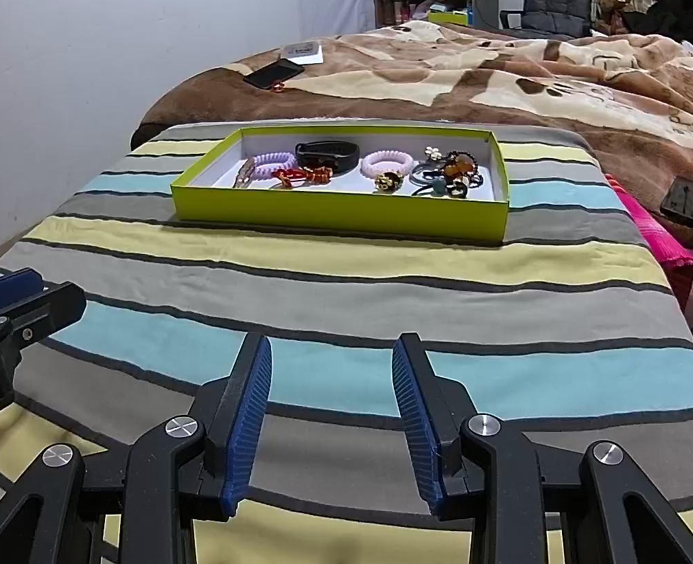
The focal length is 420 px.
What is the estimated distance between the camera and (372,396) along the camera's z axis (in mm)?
205

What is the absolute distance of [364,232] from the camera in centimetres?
31.6

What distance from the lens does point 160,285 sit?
283 mm

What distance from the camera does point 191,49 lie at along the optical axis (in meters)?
1.533

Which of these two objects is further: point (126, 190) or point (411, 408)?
point (126, 190)

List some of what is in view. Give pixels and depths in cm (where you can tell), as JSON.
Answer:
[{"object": "red knotted charm", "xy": [300, 176], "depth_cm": 38.6}, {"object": "shallow lime-green box", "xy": [331, 208], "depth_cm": 31.1}, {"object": "black band", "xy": [327, 154]}, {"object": "striped cloth", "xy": [365, 301], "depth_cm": 25.8}]

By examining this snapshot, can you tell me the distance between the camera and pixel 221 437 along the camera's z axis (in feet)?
0.260

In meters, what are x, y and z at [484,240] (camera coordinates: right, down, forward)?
(0.100, -0.029, 0.296)

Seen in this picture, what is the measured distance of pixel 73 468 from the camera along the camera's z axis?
0.063 meters

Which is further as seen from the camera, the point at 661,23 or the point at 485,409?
the point at 661,23

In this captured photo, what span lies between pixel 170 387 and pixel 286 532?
0.346 ft

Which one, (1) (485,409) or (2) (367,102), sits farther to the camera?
(2) (367,102)

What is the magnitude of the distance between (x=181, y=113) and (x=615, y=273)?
35.98 inches

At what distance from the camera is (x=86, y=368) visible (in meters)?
0.221

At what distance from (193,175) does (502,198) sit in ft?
0.903

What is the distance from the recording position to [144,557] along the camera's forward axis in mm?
49

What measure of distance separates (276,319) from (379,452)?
0.352 feet

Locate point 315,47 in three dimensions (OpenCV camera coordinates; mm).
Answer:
(-81, -647, 1044)
